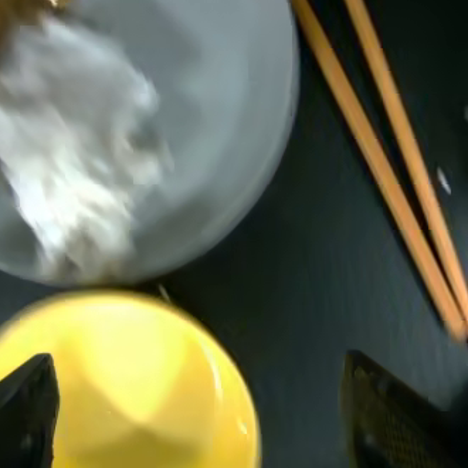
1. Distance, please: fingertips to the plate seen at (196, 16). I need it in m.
0.167 meters
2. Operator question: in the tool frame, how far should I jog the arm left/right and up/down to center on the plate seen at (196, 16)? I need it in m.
0.002 meters to the left, then 0.061 meters up
